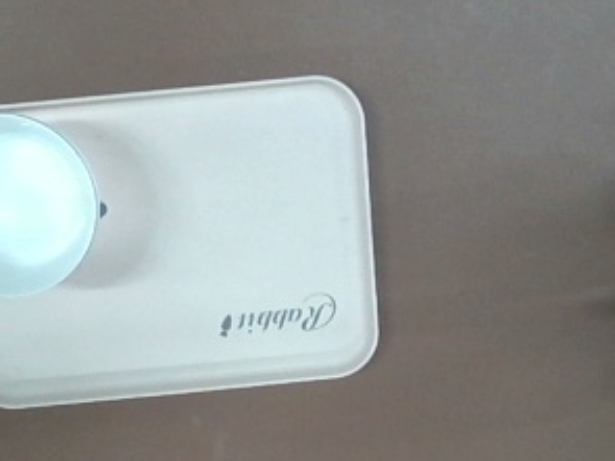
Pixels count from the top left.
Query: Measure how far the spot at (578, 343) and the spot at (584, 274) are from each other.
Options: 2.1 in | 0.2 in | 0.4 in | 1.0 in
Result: 2.1 in
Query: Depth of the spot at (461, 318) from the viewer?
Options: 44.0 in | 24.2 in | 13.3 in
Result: 24.2 in
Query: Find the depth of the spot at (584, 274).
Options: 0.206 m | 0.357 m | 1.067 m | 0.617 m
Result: 0.617 m
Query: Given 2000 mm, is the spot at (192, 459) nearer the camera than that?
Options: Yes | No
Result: Yes
